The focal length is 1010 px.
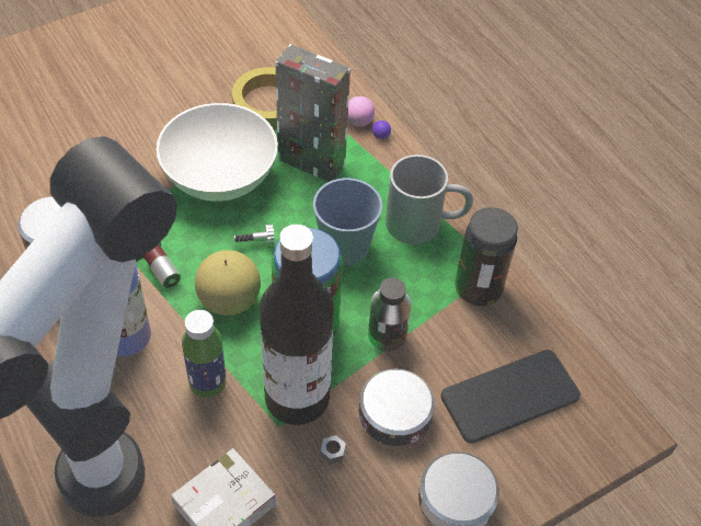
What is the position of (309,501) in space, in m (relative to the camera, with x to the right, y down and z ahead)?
(-0.045, 0.260, 1.105)

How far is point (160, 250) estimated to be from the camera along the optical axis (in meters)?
1.269

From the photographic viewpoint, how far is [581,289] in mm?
2047

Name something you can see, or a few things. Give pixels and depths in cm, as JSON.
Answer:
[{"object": "ball", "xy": [360, 111], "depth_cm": 141.1}, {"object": "bottle", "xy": [204, 355], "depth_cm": 110.3}, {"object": "can", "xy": [458, 491], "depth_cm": 108.1}]

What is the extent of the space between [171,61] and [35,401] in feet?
2.288

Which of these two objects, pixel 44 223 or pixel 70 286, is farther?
pixel 44 223

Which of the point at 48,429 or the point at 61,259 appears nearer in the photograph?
the point at 61,259

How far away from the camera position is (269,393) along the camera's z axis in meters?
1.129

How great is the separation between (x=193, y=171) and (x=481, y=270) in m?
0.428

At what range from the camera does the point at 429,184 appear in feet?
4.339

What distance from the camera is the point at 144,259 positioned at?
1290 mm

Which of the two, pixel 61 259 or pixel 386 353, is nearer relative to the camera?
pixel 61 259

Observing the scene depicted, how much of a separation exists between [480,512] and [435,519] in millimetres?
48

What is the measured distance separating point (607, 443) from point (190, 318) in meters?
0.495

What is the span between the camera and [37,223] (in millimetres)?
1179

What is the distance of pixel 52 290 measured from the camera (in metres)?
0.787

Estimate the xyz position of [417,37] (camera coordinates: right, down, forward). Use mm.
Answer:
(165, -552, 2481)

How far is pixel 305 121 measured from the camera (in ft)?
4.294
